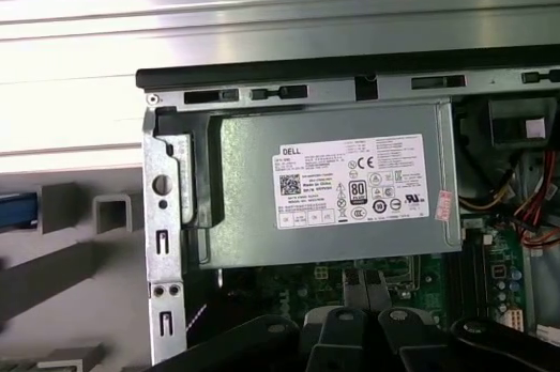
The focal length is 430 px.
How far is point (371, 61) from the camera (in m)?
0.208
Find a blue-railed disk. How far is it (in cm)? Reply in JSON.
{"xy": [14, 208], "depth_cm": 30.7}
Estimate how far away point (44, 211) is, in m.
0.327
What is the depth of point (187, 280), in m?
0.204
